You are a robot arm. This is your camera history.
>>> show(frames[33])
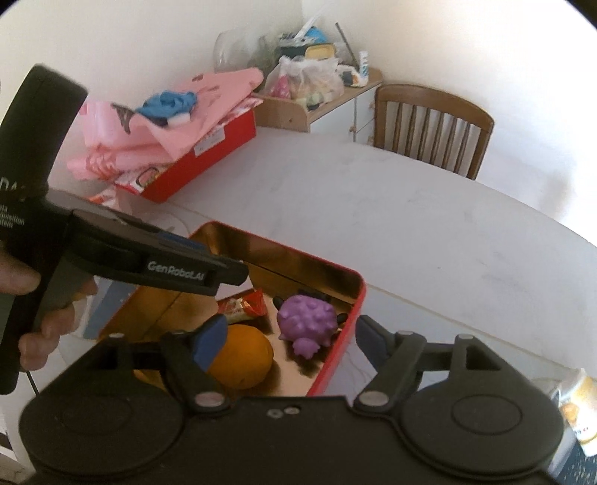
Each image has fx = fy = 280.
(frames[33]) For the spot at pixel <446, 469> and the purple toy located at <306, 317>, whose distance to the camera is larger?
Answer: It's the purple toy located at <306, 317>.
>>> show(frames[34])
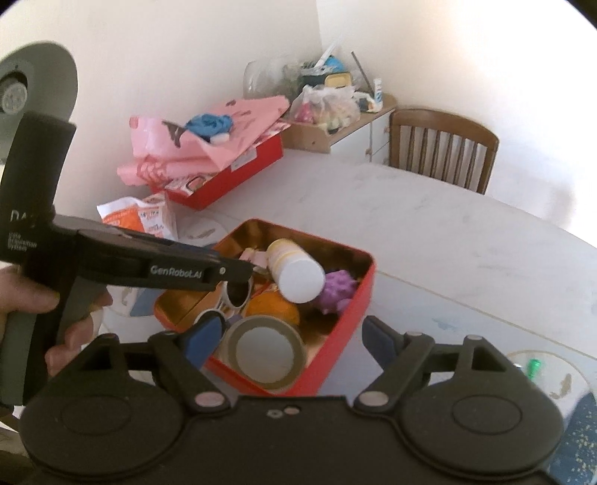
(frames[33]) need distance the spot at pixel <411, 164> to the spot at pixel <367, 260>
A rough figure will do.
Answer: Roughly 26 centimetres in a straight line.
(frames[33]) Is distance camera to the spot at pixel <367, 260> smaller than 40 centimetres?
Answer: Yes
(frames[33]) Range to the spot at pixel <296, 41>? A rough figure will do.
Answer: Estimated at 68 centimetres.
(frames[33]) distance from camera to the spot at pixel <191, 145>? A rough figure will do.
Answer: That's 32 centimetres.
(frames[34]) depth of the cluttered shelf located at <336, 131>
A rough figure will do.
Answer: That's 72 centimetres.
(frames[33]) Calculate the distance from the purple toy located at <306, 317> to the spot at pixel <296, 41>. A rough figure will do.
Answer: About 86 centimetres, straight-line.
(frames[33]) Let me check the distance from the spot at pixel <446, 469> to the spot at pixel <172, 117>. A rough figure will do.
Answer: It comes to 46 centimetres.
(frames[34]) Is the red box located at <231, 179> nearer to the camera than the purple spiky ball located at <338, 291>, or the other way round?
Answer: The purple spiky ball.
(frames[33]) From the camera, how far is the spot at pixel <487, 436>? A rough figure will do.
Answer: Estimated at 4 centimetres.
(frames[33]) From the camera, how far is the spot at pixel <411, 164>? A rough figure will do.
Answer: I'd estimate 46 centimetres.
